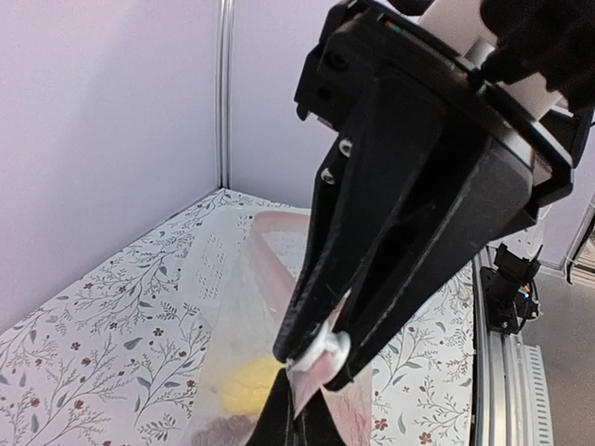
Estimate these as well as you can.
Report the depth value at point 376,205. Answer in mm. 72 mm from the camera.
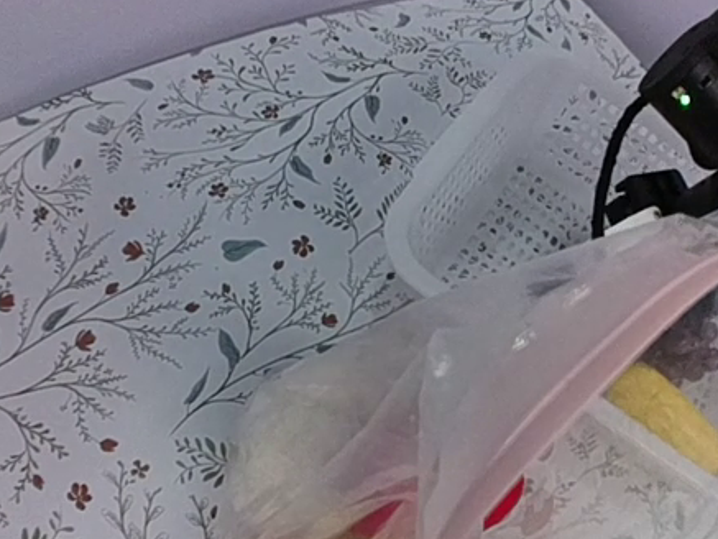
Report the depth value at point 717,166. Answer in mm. 248 mm from the camera.
